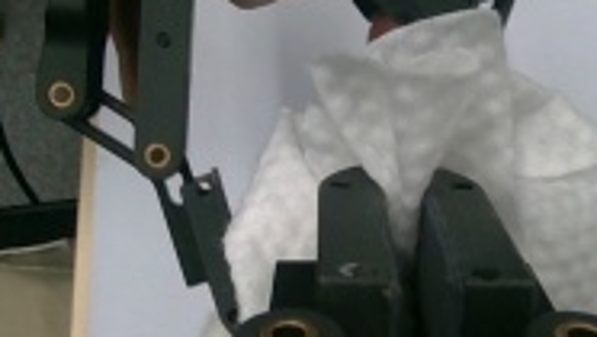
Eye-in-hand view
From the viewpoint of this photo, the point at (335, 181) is 0.101 m away.
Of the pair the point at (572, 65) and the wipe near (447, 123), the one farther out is the point at (572, 65).
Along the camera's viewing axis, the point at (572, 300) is 0.108 m out.
